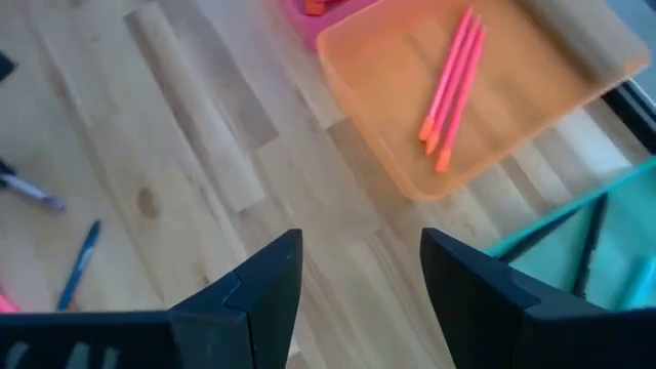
> Which half of the picture would contain the teal pen at (92, 237), left or right, after a flip that keeps the left and right edges where they are?
left
> If the pink pencil at (473, 63) were knocked directly away from the teal pen at (92, 237), would it slide toward the left or right edge of the picture?
right
